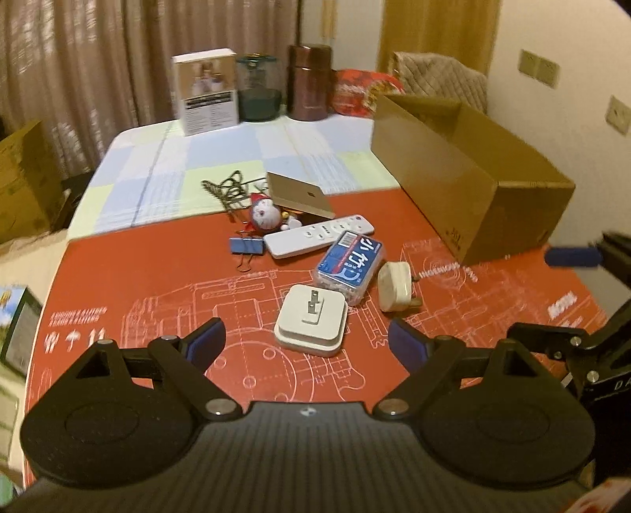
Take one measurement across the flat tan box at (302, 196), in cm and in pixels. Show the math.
Real size ≈ 9.0 cm
Opposite edges: (268, 187), (331, 205)
Size in the image = √((331 - 268)² + (205 - 187)²) = 66 px
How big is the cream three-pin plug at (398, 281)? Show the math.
Real size ≈ 5.0 cm
Opposite edges: (397, 261), (400, 311)
Size in the image = √((400 - 397)² + (311 - 261)²) = 50 px
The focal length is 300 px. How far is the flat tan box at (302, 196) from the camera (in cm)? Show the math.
Distance from the camera = focal length × real size / size in the image = 300 × 9.0 / 66 = 40.9 cm
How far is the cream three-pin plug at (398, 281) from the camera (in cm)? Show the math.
Distance from the camera = focal length × real size / size in the image = 300 × 5.0 / 50 = 30.0 cm
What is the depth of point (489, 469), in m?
0.04
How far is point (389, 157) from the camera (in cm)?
50.3
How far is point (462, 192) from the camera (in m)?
0.33
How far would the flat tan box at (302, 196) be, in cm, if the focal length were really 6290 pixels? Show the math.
Distance from the camera = focal length × real size / size in the image = 6290 × 9.0 / 66 = 857.7 cm
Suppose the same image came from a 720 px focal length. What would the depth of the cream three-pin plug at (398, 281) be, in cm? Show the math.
Distance from the camera = focal length × real size / size in the image = 720 × 5.0 / 50 = 72.0 cm
